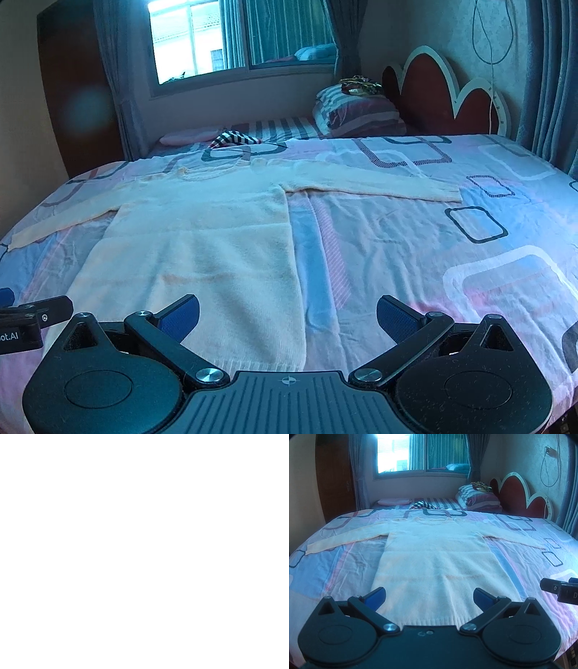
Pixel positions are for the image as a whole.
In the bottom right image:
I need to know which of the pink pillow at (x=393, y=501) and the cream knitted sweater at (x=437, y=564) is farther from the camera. The pink pillow.
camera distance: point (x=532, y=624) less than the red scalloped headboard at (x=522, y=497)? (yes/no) Yes.
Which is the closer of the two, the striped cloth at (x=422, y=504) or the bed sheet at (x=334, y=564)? The bed sheet.
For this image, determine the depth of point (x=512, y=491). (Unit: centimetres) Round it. 141 centimetres.
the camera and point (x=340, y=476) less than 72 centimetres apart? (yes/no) No.
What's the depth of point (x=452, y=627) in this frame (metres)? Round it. 0.06 metres.
